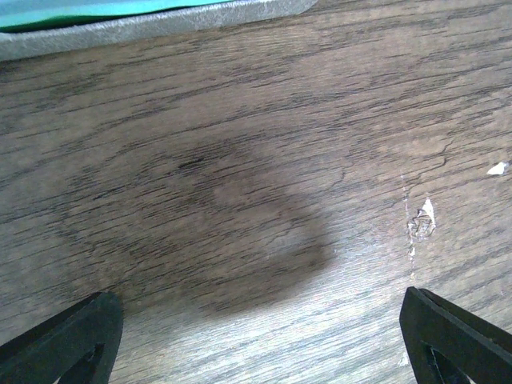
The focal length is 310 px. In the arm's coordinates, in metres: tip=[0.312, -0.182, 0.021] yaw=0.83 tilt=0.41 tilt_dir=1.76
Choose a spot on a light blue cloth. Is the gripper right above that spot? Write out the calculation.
Light blue cloth: at (30, 14)
Going straight down, the gripper lands at: (250, 290)
Gap right in the image ≈ -0.055 m
Gap up in the image ≈ 0.079 m
Image right, in the arm's axes = (cos(yaw), sin(yaw)) = (cos(0.83), sin(0.83)) = (0.675, 0.738)
Image up, in the arm's axes = (-sin(yaw), cos(yaw)) = (-0.738, 0.675)
Move = gap right × image right + gap up × image up = -0.055 × (0.675, 0.738) + 0.079 × (-0.738, 0.675) = (-0.095, 0.013) m
Target = tip + move = (0.312, -0.182) + (-0.095, 0.013) = (0.217, -0.169) m
Distance to move = √((-0.095)² + 0.013²) = 0.096 m
Lined up (within 0.02 m)? 0.096 ≥ 0.02, so no
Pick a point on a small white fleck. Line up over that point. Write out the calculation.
Small white fleck: at (498, 170)
Going straight down, the gripper lands at: (250, 290)
Gap right in the image ≈ 0.107 m
Gap up in the image ≈ 0.040 m
Image right, in the arm's axes = (cos(yaw), sin(yaw)) = (cos(0.83), sin(0.83)) = (0.675, 0.738)
Image up, in the arm's axes = (-sin(yaw), cos(yaw)) = (-0.738, 0.675)
Move = gap right × image right + gap up × image up = 0.107 × (0.675, 0.738) + 0.040 × (-0.738, 0.675) = (0.043, 0.106) m
Target = tip + move = (0.312, -0.182) + (0.043, 0.106) = (0.355, -0.076) m
Distance to move = √(0.043² + 0.106²) = 0.114 m
Lined up before the move (within 0.02 m)? 0.114 ≥ 0.02, so no
